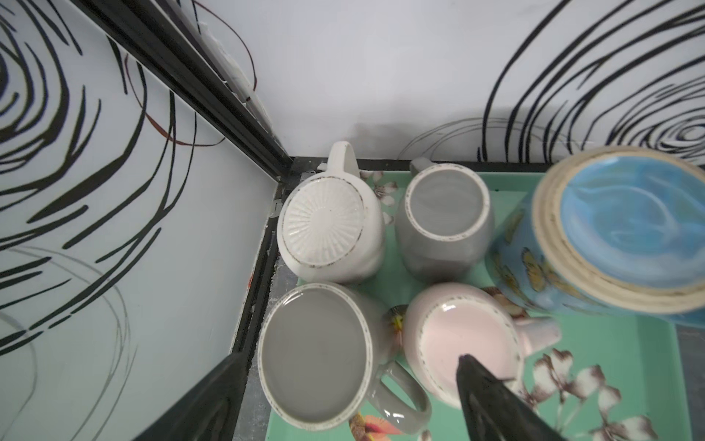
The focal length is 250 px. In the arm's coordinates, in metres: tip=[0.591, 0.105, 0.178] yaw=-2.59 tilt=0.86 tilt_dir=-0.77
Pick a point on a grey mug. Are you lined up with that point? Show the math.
Grey mug: at (312, 355)
Where the gripper would land if lowered vertically: (370, 353)
Gap right in the image ≈ -0.036 m
Gap up in the image ≈ 0.000 m
Image right, in the arm's axes = (cos(yaw), sin(yaw)) = (cos(-2.59), sin(-2.59)) = (-0.852, -0.524)
Image up, in the arm's axes = (-sin(yaw), cos(yaw)) = (0.524, -0.852)
Move = gap right × image right + gap up × image up = -0.036 × (-0.852, -0.524) + 0.000 × (0.524, -0.852) = (0.031, 0.019) m
Target = tip + move = (0.591, 0.105) + (0.031, 0.019) = (0.622, 0.124) m
Distance to move = √(0.031² + 0.019²) = 0.036 m
Lined up (within 0.02 m)? 0.036 ≥ 0.02, so no
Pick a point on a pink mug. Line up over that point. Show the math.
Pink mug: at (462, 344)
Where the gripper would land if lowered vertically: (370, 353)
Gap right in the image ≈ 0.049 m
Gap up in the image ≈ 0.005 m
Image right, in the arm's axes = (cos(yaw), sin(yaw)) = (cos(-2.59), sin(-2.59)) = (-0.852, -0.524)
Image up, in the arm's axes = (-sin(yaw), cos(yaw)) = (0.524, -0.852)
Move = gap right × image right + gap up × image up = 0.049 × (-0.852, -0.524) + 0.005 × (0.524, -0.852) = (-0.039, -0.030) m
Target = tip + move = (0.591, 0.105) + (-0.039, -0.030) = (0.552, 0.075) m
Distance to move = √((-0.039)² + (-0.030)²) = 0.049 m
Lined up before moving (within 0.02 m)? 0.049 ≥ 0.02, so no
